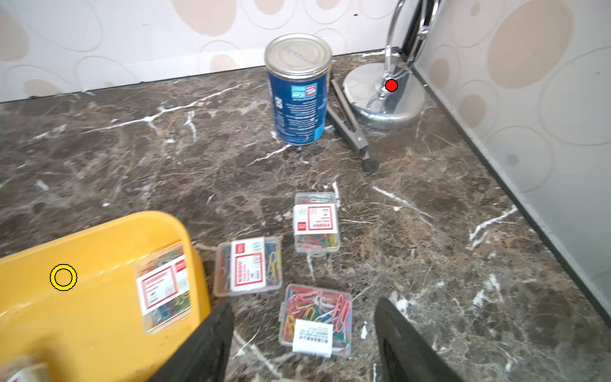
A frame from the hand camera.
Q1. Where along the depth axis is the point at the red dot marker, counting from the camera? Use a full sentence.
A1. The camera depth at the point at the red dot marker is 373 mm.

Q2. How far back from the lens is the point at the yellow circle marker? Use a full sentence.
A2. In this image, the depth of the point at the yellow circle marker is roughly 223 mm.

